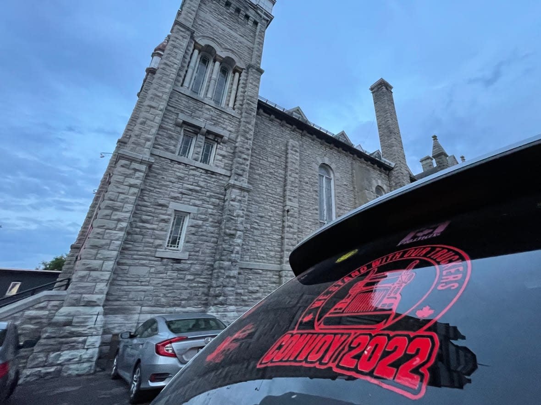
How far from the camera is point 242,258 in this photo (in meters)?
8.77

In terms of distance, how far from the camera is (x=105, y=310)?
6.12 meters

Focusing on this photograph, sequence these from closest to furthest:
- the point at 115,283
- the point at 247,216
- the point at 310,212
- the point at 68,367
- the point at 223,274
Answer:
the point at 68,367, the point at 115,283, the point at 223,274, the point at 247,216, the point at 310,212

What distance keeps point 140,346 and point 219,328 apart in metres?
1.36

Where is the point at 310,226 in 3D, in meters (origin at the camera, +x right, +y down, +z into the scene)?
(1.89, 1.14, 11.07)

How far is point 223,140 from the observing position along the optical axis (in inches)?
379

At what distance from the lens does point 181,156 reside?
28.0ft

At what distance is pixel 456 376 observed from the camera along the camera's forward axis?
474mm

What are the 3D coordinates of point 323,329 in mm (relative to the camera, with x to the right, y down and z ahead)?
(185, 444, 822)

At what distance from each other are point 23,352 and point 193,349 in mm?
4560

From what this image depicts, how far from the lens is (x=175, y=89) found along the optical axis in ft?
30.0

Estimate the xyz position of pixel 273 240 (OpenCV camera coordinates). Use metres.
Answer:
(0.11, 1.57, 9.82)

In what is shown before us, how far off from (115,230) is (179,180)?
2.61 meters

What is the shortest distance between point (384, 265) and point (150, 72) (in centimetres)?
1639

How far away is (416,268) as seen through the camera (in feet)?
2.69

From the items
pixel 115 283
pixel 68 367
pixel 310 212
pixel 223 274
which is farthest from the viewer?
pixel 310 212

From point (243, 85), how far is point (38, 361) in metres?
11.5

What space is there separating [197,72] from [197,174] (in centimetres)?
500

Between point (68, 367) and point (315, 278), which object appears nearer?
point (315, 278)

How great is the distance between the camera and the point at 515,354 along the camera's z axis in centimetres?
45

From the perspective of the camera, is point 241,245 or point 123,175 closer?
point 123,175

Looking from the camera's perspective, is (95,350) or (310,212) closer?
(95,350)

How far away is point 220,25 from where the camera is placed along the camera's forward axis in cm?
1135
